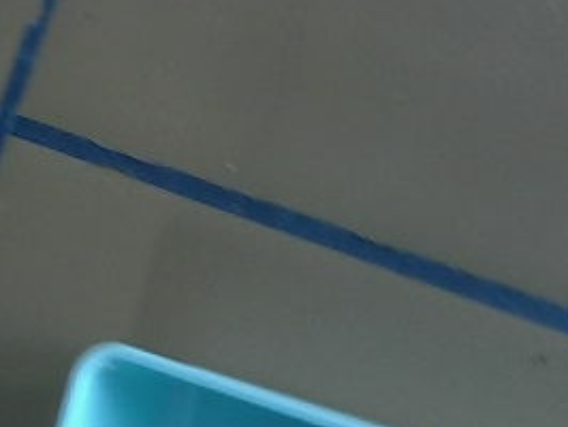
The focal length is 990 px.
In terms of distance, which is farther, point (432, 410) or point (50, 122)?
point (50, 122)

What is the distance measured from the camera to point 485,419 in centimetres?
40.1

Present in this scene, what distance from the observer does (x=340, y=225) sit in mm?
415

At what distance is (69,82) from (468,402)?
21.6 centimetres

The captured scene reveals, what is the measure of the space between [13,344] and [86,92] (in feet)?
0.38

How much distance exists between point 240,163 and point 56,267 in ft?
0.30

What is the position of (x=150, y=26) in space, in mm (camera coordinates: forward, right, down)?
(434, -59, -84)

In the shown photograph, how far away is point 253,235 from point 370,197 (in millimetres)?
51

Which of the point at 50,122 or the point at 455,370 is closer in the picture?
the point at 455,370

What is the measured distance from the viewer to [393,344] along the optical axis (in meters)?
0.41

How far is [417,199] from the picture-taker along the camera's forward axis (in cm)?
41.4

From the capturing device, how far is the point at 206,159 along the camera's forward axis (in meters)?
0.42

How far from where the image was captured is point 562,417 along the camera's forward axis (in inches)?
15.70

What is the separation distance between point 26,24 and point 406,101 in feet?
0.57

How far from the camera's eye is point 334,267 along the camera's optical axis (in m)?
0.41

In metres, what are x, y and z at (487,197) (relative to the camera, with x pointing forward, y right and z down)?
(0.411, 0.081, -0.007)

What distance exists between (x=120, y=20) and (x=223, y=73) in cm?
5.4

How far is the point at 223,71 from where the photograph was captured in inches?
16.86

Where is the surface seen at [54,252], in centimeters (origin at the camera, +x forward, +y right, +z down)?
(42.8, -10.1, 1.8)

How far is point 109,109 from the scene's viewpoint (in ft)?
1.42
